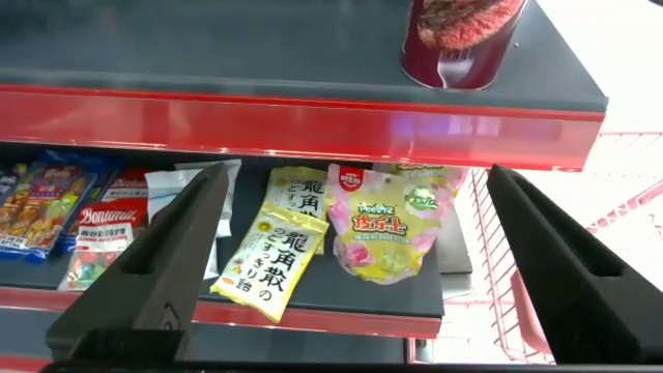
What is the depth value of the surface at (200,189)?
10.6 cm.
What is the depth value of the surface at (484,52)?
20.0 cm.
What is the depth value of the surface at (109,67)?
23.9 cm.
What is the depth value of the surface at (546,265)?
8.8 cm.
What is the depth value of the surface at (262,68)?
23.7 cm.
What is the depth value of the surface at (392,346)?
87.9 cm.
